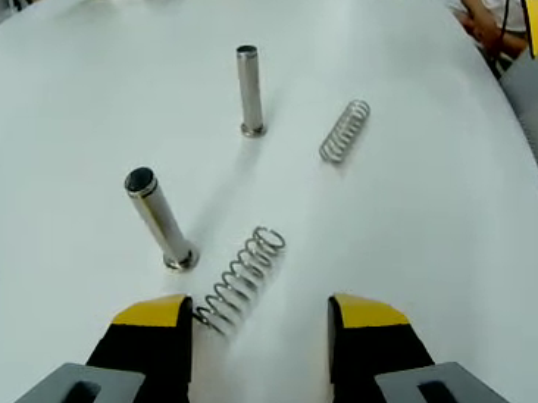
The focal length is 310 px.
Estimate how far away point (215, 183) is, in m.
0.172
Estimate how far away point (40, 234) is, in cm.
15.2
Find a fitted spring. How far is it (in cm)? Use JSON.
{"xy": [241, 283], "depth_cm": 13.0}
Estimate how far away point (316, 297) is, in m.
0.123
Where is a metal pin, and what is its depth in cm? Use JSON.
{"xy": [178, 255], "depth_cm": 13.0}
